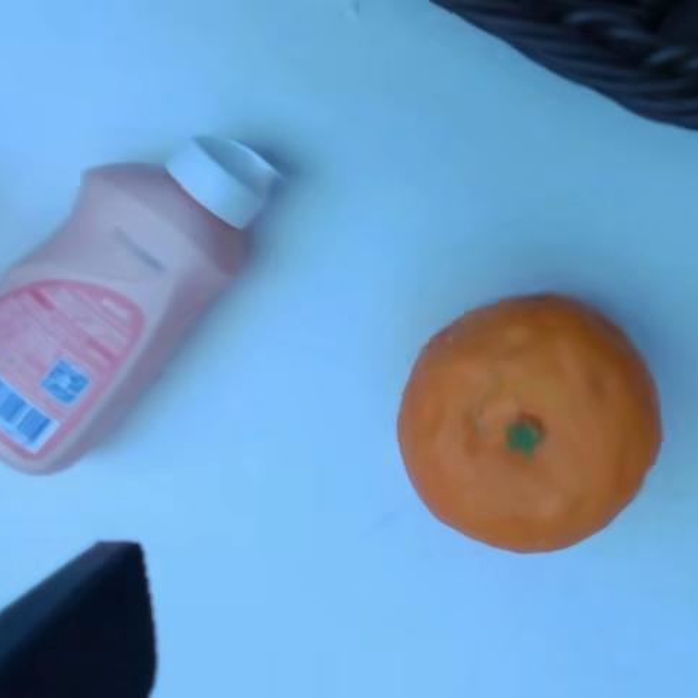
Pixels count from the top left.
<question>How far forward, along the gripper's axis, is the round orange fruit at x=528, y=422 from the tips of the jaws in centimetres? No need to be exact.</question>
<answer>10 centimeters</answer>
<question>need to line the fingers up with the round orange fruit at x=528, y=422, which way, left or right?</question>
<answer>right</answer>
